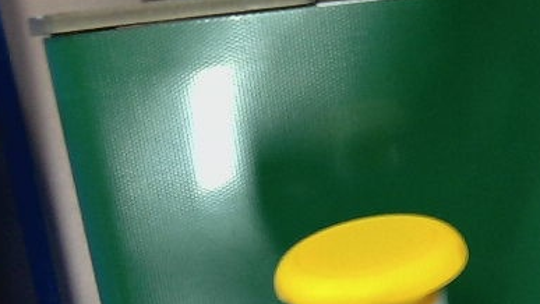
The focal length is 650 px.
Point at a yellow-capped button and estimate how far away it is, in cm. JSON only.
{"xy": [377, 269], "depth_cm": 13.7}
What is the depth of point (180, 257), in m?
0.20
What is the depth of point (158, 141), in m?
0.19
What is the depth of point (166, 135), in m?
0.19
